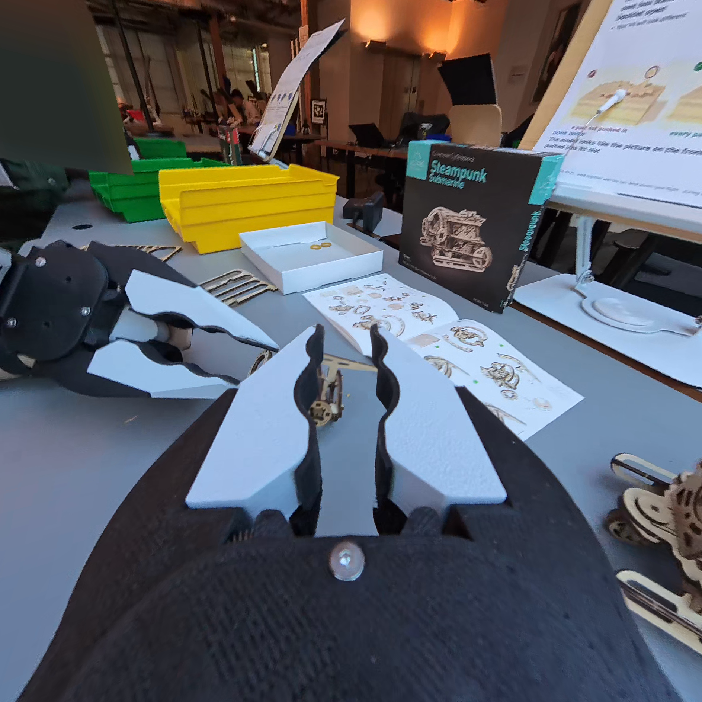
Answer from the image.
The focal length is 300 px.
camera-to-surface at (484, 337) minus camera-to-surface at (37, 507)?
Approximately 13.9 cm.

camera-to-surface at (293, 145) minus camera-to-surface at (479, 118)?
Approximately 209.4 cm.

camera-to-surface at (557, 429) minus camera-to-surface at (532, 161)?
Approximately -4.6 cm.

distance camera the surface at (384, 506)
That's 18.8 cm.

